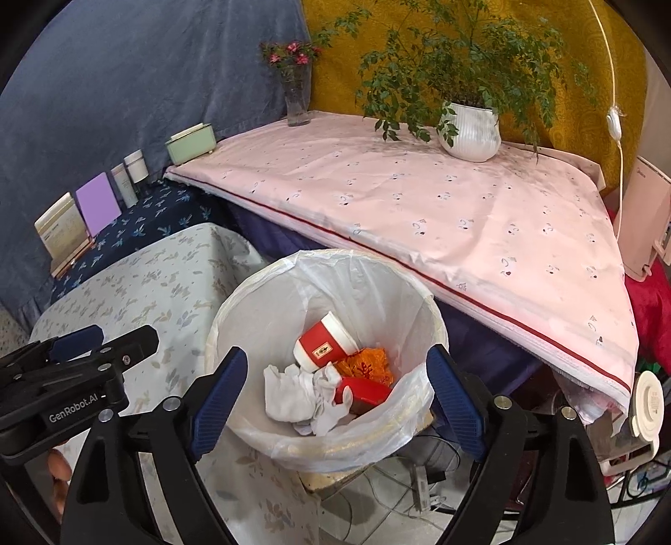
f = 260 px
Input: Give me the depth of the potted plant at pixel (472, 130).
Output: 438 millimetres or so.
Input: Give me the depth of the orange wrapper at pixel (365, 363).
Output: 405 millimetres or so.
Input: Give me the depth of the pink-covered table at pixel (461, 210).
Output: 351 millimetres or so.
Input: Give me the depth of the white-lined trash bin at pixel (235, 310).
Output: 294 millimetres or so.
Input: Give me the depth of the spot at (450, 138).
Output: 475 millimetres or so.
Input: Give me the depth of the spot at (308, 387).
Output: 364 millimetres or so.
